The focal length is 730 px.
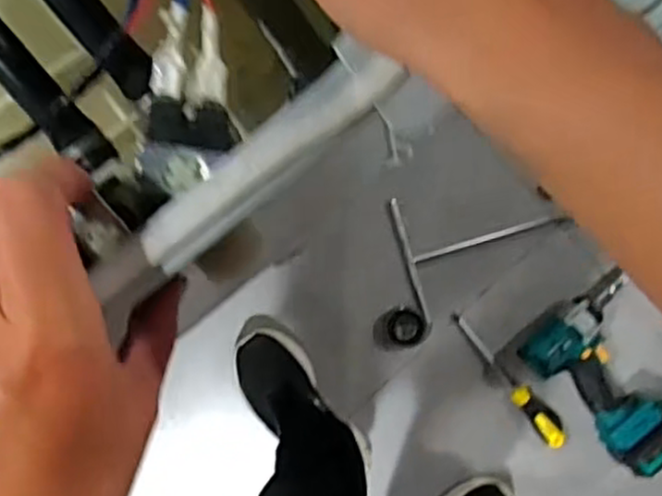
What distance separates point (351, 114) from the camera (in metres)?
0.21

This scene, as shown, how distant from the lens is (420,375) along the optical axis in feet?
3.45

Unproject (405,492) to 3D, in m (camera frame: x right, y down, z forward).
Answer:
(0.110, 0.363, 1.061)

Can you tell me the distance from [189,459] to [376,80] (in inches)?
37.34

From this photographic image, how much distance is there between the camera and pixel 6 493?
192 millimetres

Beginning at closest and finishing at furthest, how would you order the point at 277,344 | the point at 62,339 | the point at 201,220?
the point at 62,339, the point at 201,220, the point at 277,344

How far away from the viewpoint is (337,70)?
0.710 feet

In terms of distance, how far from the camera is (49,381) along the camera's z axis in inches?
7.44

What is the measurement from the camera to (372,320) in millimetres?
1040

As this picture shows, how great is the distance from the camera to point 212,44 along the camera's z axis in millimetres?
216

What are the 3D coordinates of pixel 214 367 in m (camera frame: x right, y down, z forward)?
(-0.170, 0.175, 1.061)

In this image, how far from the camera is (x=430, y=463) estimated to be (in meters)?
1.06

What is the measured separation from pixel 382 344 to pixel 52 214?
87.5 centimetres

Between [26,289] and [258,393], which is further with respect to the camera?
[258,393]

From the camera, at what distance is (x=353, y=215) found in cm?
100.1

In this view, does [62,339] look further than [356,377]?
No

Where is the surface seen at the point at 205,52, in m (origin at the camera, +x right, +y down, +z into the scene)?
(-0.036, -0.056, 0.216)

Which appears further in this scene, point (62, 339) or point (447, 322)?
point (447, 322)

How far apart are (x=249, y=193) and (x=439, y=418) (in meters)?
0.91

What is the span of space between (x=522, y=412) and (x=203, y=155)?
3.036 feet

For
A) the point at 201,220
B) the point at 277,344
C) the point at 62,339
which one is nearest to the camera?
the point at 62,339

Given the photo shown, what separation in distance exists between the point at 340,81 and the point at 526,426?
0.93 m
